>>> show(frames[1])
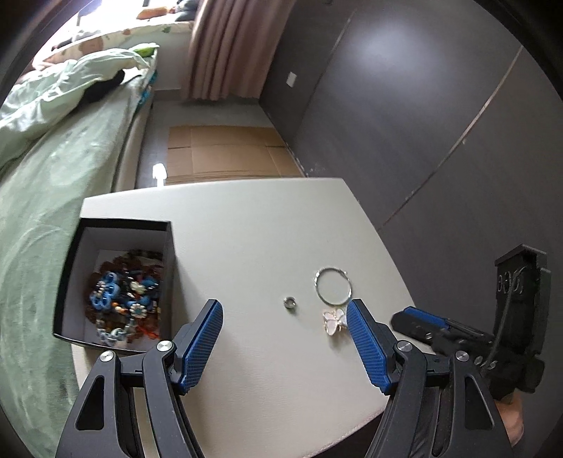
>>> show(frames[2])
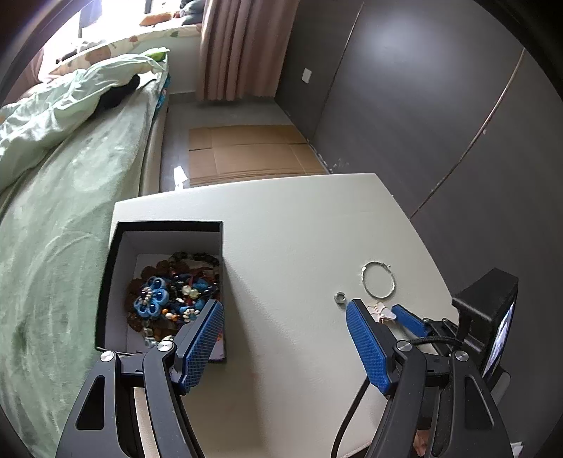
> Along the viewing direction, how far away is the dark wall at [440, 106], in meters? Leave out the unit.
0.414
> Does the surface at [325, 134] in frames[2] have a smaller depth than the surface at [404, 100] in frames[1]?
no
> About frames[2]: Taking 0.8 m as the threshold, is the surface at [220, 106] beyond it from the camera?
yes
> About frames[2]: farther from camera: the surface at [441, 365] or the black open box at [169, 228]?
black open box at [169, 228]
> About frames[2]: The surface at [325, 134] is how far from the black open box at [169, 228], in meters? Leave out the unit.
1.029
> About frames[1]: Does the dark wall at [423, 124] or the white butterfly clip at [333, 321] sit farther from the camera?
dark wall
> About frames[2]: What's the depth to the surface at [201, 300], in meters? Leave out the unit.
0.157
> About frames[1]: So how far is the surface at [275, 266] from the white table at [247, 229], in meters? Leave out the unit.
0.058
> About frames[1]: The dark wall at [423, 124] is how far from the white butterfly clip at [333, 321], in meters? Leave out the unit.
0.616
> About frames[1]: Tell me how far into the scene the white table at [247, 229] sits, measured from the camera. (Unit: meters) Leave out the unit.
0.259
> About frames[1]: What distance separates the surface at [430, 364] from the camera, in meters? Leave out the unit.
0.062
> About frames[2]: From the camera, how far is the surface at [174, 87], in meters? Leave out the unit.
1.068
